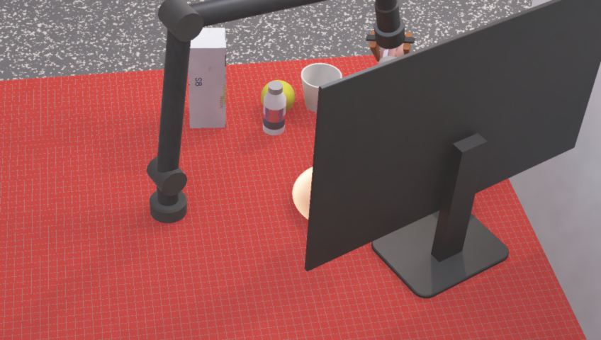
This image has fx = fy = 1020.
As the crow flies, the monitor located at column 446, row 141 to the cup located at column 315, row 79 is 58 cm.
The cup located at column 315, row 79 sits 221 cm from the camera.
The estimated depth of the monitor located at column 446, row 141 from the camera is 169 cm.
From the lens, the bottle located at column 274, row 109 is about 208 cm away.
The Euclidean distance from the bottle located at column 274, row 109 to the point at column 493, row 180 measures 48 cm.
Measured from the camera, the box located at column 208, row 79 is 205 cm away.
